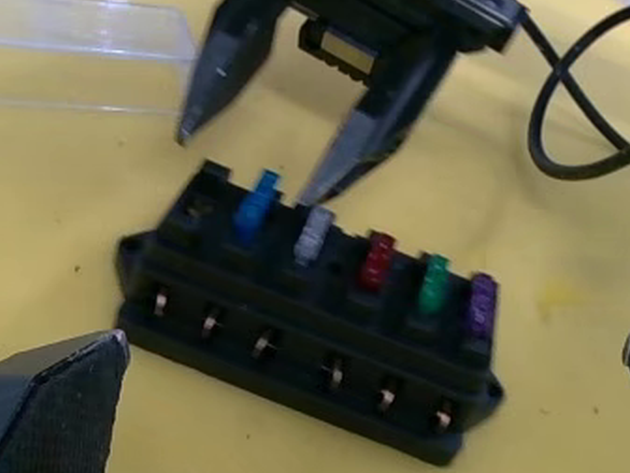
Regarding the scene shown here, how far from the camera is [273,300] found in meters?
0.187

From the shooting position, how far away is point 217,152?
24.7cm

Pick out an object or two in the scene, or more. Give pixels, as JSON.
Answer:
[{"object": "clear cover", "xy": [45, 43]}]

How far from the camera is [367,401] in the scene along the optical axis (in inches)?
7.61

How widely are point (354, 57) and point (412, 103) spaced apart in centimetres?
3.2

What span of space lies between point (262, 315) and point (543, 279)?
0.123 meters

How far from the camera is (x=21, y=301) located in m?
0.192

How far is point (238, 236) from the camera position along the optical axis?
19.1 centimetres

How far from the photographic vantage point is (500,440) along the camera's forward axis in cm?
20.9

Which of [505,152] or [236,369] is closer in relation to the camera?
[236,369]

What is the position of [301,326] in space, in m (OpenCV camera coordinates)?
(-0.003, 0.023, 0.188)

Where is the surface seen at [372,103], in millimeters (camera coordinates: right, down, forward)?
(17, -39, 224)

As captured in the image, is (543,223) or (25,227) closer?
(25,227)

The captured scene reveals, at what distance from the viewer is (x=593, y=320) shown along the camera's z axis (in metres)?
0.258

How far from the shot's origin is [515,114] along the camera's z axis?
1.110 feet

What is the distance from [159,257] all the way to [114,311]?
26mm

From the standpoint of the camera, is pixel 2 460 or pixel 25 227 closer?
pixel 2 460

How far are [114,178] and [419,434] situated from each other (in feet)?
0.392
